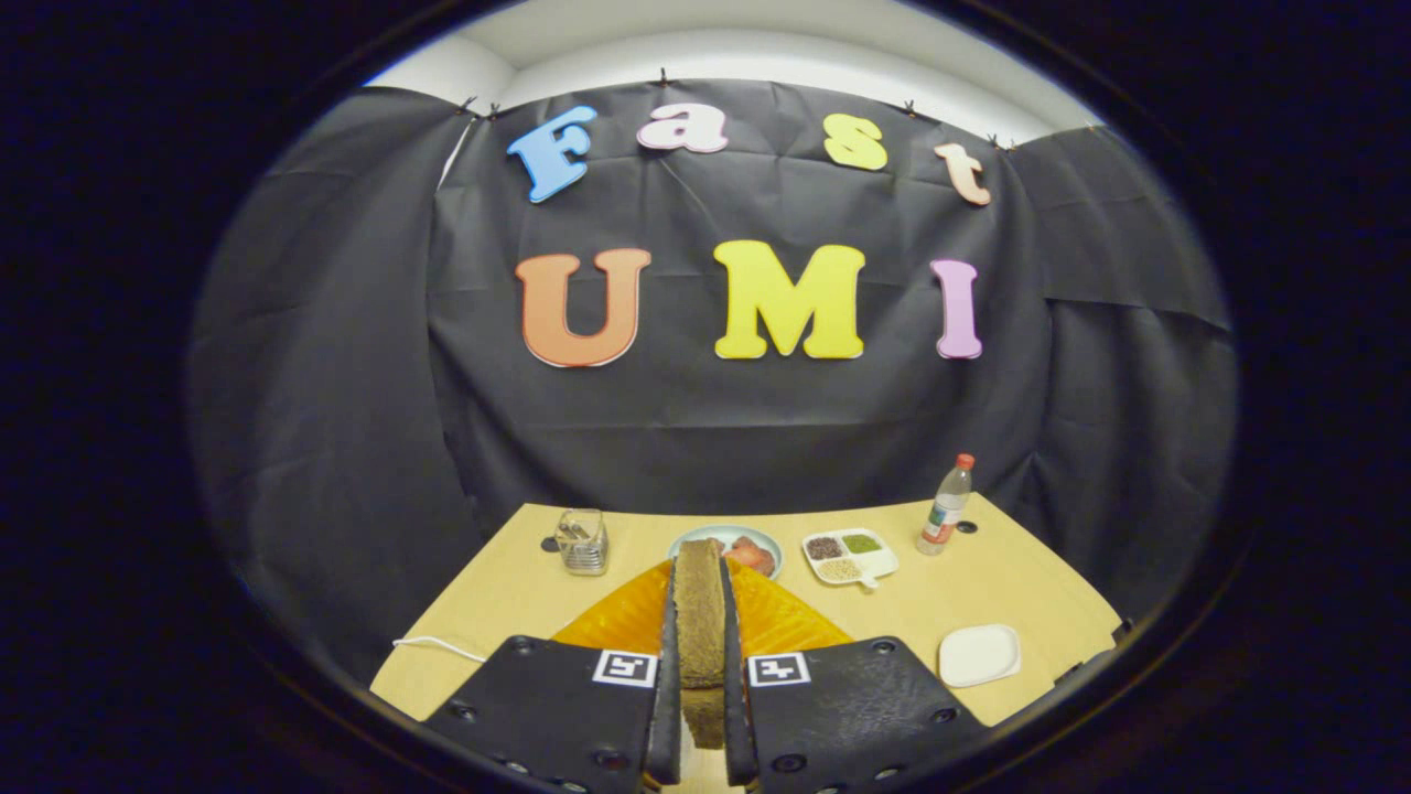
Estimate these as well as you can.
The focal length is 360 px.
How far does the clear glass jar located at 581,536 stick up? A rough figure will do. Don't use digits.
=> eleven centimetres
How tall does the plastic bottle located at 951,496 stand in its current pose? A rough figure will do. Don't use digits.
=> twenty centimetres
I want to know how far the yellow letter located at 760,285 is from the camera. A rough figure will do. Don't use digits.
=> seventy-seven centimetres
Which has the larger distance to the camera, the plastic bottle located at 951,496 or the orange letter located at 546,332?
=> the orange letter
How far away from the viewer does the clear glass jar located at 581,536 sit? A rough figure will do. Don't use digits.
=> fifty-one centimetres
